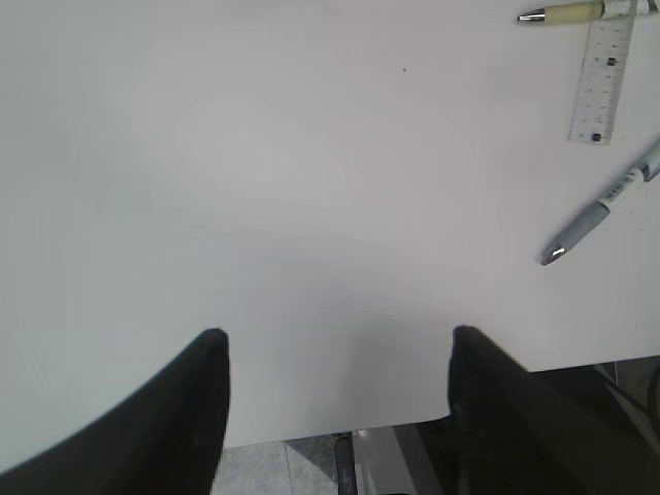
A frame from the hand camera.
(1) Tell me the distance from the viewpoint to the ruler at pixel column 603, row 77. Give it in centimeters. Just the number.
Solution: 34.9
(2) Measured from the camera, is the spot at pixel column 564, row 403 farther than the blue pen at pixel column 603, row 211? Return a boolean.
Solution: false
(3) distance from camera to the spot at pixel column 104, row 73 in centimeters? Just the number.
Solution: 34.0
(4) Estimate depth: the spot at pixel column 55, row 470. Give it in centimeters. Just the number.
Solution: 6.6
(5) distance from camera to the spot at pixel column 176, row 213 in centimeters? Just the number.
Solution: 34.5
